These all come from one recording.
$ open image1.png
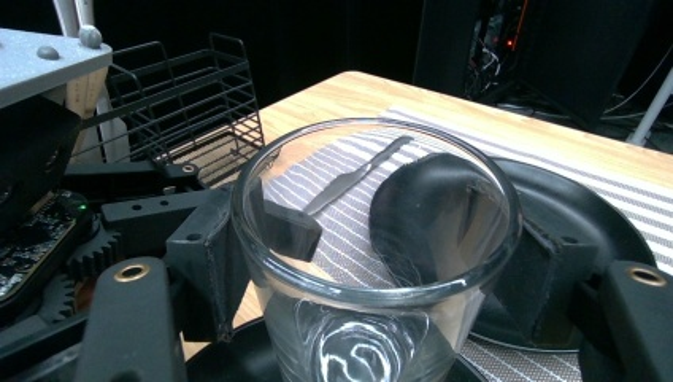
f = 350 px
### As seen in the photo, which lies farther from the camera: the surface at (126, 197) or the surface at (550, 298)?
the surface at (126, 197)

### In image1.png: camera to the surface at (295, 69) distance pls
approximately 146.6 centimetres

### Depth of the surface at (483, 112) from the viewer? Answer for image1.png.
approximately 49.7 centimetres

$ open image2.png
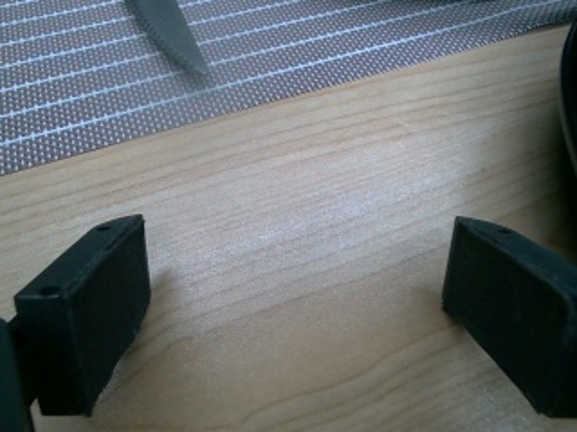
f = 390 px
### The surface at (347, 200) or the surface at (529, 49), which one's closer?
the surface at (347, 200)

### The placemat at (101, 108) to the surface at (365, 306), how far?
approximately 10.5 centimetres

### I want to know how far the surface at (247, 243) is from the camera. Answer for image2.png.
approximately 10.8 centimetres

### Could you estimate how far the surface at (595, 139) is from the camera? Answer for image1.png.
approximately 42.4 centimetres

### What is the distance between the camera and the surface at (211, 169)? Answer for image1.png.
approximately 41.0 centimetres

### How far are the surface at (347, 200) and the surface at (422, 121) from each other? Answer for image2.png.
approximately 4.3 centimetres

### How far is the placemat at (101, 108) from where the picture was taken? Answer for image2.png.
approximately 12.7 centimetres

